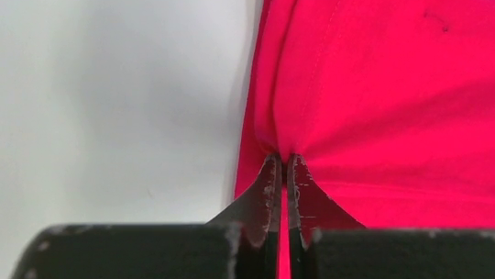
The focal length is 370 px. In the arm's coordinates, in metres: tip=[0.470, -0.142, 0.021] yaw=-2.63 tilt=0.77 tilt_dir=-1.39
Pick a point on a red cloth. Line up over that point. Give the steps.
Red cloth: pixel (421, 85)
Where the gripper would land: (270, 148)
Gap right in the image ≈ 0.080 m
Gap up in the image ≈ 0.026 m
Image right, in the arm's axes = (cos(yaw), sin(yaw)) = (cos(-2.63), sin(-2.63)) = (-0.872, -0.490)
Image up, in the arm's axes = (-sin(yaw), cos(yaw)) = (0.490, -0.872)
Move = gap right × image right + gap up × image up = 0.080 × (-0.872, -0.490) + 0.026 × (0.490, -0.872) = (-0.057, -0.062) m
New position = tip + move = (0.470, -0.142) + (-0.057, -0.062) = (0.413, -0.204) m
Distance to move = √((-0.057)² + (-0.062)²) = 0.084 m
Lined up to begin with (within 0.02 m)? 0.084 ≥ 0.02, so no
